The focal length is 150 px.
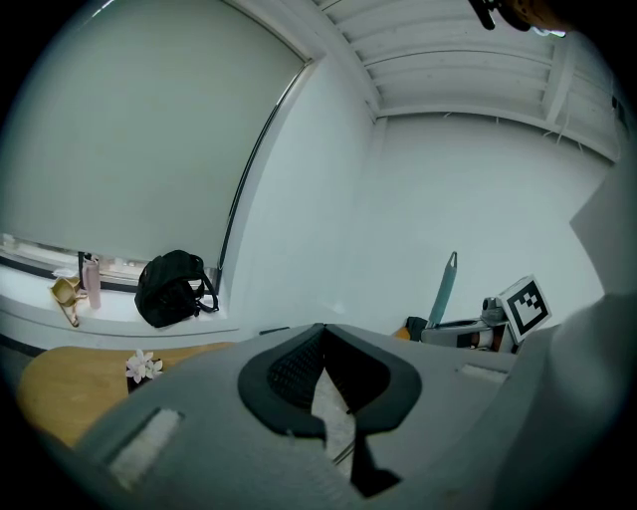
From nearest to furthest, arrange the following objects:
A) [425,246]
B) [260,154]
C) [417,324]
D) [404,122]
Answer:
[260,154], [417,324], [425,246], [404,122]

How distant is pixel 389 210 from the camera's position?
1317mm

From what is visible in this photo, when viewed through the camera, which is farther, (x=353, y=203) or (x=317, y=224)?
(x=353, y=203)

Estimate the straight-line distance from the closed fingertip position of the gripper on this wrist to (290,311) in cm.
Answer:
120.8

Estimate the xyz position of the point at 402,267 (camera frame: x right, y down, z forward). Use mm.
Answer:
(715, 133, 1200)

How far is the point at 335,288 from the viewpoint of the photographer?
1529 millimetres

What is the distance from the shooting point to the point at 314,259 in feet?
4.148

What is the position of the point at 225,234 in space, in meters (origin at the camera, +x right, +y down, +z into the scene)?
(-0.625, -0.116, 0.902)

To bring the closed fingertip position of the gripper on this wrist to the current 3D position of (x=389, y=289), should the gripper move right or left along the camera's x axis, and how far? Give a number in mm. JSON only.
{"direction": "right", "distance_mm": 606}

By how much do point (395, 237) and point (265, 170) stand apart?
115.5 cm

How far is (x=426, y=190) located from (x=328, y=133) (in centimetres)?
98.0

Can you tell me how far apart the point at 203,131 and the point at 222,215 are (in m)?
0.526

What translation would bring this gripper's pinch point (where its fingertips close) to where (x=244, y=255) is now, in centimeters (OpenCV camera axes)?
(-43.7, -3.4, 69.7)

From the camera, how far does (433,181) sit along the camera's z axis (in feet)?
3.640

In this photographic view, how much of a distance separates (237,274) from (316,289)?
0.770m

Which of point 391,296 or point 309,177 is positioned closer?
point 309,177

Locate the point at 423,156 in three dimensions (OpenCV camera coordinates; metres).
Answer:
(1.024, -0.940, 1.164)

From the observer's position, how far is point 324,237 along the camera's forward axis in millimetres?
1297

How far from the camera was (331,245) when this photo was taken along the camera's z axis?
1.398 m

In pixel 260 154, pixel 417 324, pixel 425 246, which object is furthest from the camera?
pixel 425 246

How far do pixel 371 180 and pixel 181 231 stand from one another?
1.658m

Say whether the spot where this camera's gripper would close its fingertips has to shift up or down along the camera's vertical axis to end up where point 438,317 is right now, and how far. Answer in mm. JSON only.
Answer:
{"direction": "down", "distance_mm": 47}

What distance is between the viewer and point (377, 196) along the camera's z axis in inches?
54.79

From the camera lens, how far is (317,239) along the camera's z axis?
48.29 inches

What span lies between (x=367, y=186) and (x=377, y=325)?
136.3 centimetres

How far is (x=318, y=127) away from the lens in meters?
0.918

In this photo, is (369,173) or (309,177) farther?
(369,173)
